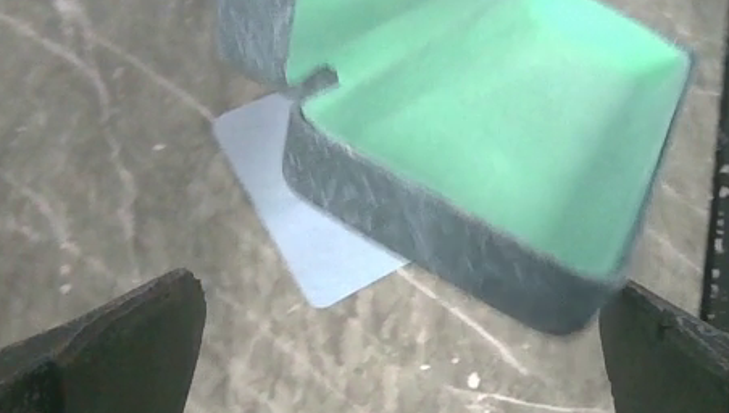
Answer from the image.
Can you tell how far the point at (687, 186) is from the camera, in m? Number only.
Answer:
0.456
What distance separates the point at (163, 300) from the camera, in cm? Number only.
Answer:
13.0
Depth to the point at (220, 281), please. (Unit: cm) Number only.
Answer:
39.5
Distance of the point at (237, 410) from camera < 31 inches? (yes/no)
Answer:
yes
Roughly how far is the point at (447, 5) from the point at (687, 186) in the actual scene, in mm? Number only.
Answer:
326
